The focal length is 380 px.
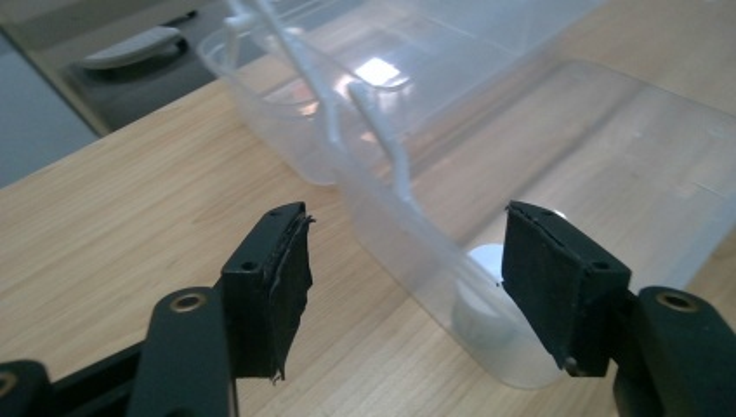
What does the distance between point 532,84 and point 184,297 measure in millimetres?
386

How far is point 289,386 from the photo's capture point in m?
0.225

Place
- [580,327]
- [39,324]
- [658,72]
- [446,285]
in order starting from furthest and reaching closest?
[658,72]
[39,324]
[446,285]
[580,327]

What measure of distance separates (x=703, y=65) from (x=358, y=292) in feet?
1.298

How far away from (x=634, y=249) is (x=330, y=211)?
8.55 inches

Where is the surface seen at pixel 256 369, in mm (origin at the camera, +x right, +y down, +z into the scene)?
(-23, 32, 75)

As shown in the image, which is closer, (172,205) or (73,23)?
(172,205)

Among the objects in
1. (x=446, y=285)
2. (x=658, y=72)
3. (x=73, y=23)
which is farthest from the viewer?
(x=73, y=23)

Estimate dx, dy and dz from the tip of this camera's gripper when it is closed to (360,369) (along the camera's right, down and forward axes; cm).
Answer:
(-1.4, 8.9, 11.3)

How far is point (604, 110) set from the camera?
33.7cm

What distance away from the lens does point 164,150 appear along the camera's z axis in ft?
1.238

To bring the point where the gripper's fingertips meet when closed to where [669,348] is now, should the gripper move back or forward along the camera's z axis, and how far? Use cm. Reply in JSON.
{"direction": "back", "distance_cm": 5.8}

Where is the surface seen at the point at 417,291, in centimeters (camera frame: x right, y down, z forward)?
(3.2, 5.4, 24.8)

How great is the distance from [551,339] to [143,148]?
0.414 m

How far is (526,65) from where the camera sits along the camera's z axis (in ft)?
1.282

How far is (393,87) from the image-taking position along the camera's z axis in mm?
388

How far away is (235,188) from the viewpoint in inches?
13.08

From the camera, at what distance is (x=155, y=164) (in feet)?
1.203

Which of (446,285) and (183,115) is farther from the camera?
(183,115)

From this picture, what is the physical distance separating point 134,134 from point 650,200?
0.478 m

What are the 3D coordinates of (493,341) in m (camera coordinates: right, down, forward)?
(0.072, 0.076, 0.215)

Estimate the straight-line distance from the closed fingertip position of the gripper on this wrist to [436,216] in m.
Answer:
0.179

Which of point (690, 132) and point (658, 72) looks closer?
point (690, 132)

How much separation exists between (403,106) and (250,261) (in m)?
0.321

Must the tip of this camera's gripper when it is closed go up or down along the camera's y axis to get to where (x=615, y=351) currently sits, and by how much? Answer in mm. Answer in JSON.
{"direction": "down", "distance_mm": 20}

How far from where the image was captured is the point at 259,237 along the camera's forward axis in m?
0.083

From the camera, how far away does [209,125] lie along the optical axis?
0.392 meters
